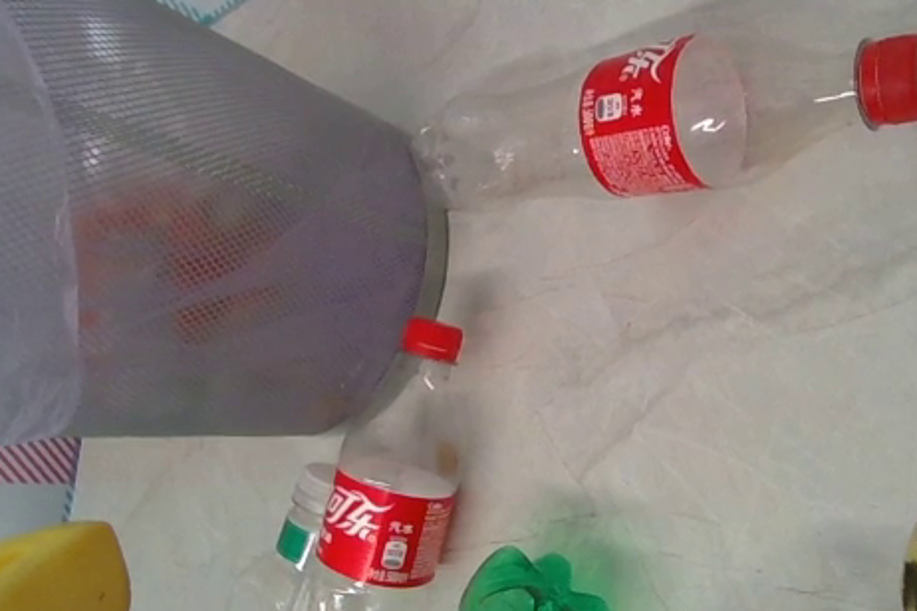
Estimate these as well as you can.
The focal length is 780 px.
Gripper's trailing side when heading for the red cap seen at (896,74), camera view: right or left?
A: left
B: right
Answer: A: left
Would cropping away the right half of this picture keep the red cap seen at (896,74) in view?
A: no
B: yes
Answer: A: no
